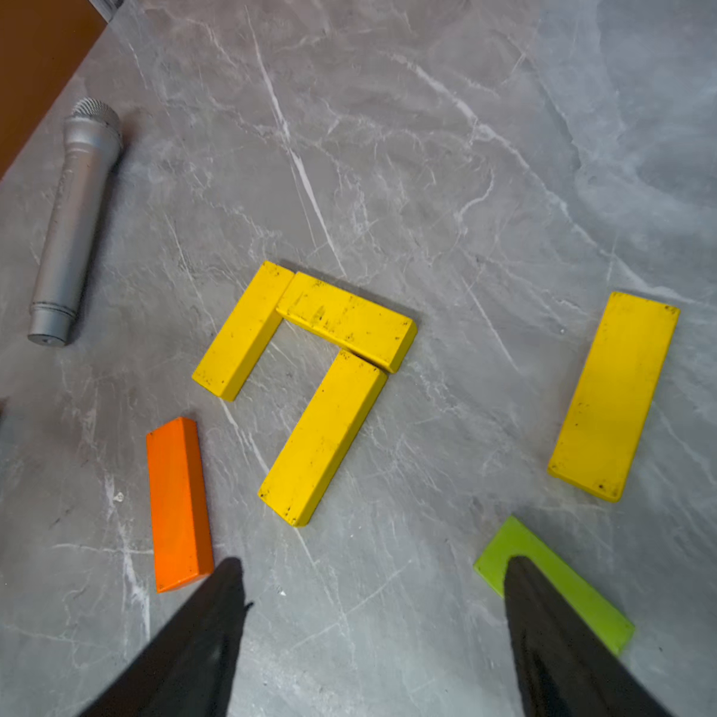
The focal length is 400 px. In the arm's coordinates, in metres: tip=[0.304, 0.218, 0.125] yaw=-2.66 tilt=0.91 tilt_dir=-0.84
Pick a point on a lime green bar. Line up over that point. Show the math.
Lime green bar: pixel (515, 541)
Where the gripper would land: (449, 559)
Gap right in the picture ≈ 0.032 m
Gap up in the picture ≈ 0.007 m
Picture right, in the arm's axes = (cos(yaw), sin(yaw)) = (cos(-2.66), sin(-2.66)) = (-0.886, -0.463)
Picture up, in the arm's axes = (-sin(yaw), cos(yaw)) = (0.463, -0.886)
Move = gap right * picture right + gap up * picture up = 0.032 * (-0.886, -0.463) + 0.007 * (0.463, -0.886) = (-0.025, -0.021) m
Target = tip + move = (0.304, 0.218) + (-0.025, -0.021) = (0.279, 0.197) m
Length of the move = sqrt((-0.025)^2 + (-0.021)^2) = 0.033 m
Lined up before moving (within 0.02 m)? 0.033 >= 0.02, so no
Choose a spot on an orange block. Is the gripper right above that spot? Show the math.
Orange block: pixel (181, 531)
Where the gripper would land: (449, 559)
Gap right in the picture ≈ -0.150 m
Gap up in the picture ≈ 0.011 m
Picture right, in the arm's axes = (cos(yaw), sin(yaw)) = (cos(-2.66), sin(-2.66)) = (-0.886, -0.463)
Picture up, in the arm's axes = (-sin(yaw), cos(yaw)) = (0.463, -0.886)
Move = gap right * picture right + gap up * picture up = -0.150 * (-0.886, -0.463) + 0.011 * (0.463, -0.886) = (0.138, 0.060) m
Target = tip + move = (0.304, 0.218) + (0.138, 0.060) = (0.442, 0.278) m
Length of the move = sqrt(0.138^2 + 0.060^2) = 0.150 m
Lined up (within 0.02 m)? 0.150 >= 0.02, so no
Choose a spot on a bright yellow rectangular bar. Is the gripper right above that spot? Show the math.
Bright yellow rectangular bar: pixel (245, 334)
Where the gripper would land: (449, 559)
Gap right in the picture ≈ -0.123 m
Gap up in the picture ≈ 0.122 m
Picture right, in the arm's axes = (cos(yaw), sin(yaw)) = (cos(-2.66), sin(-2.66)) = (-0.886, -0.463)
Picture up, in the arm's axes = (-sin(yaw), cos(yaw)) = (0.463, -0.886)
Move = gap right * picture right + gap up * picture up = -0.123 * (-0.886, -0.463) + 0.122 * (0.463, -0.886) = (0.165, -0.051) m
Target = tip + move = (0.304, 0.218) + (0.165, -0.051) = (0.469, 0.167) m
Length of the move = sqrt(0.165^2 + (-0.051)^2) = 0.173 m
Lined up (within 0.02 m)? 0.173 >= 0.02, so no
